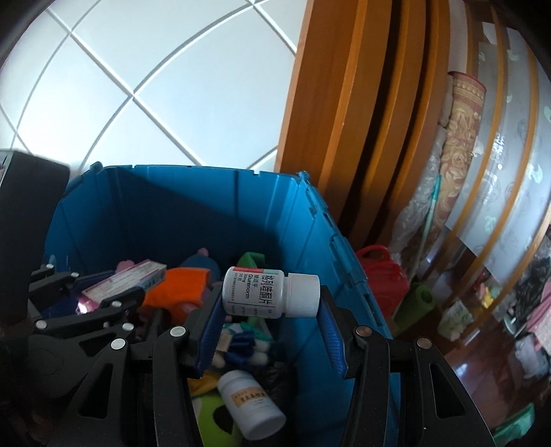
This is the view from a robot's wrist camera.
Answer right or left: where is the blue container located at column 113, row 215 relative to the white pill bottle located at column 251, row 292 in the photo? Answer: Left
Which way across the photo must the green plush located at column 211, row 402 be dragged so that it reaches the blue container located at column 113, row 215? Answer right or left. Answer: Left
Suppose the fingers open to 0.5 in. Is the white pill bottle too wide to slip between them? Answer yes or no. Answer: Yes
If the green plush were slid to the blue container located at column 113, row 215, which way would it move in the image, down or up? Answer: Up
To drag the white pill bottle across to the blue container located at column 113, row 215, does it go up or down in the image? Answer: Up
Relative to where the green plush is, is the white pill bottle closer to the lens or farther from it? Answer: Closer
The blue container located at column 113, row 215 is fixed. To meet it, should the green plush go farther from the camera or closer to the camera? Reply with one of those two words. Answer: Farther
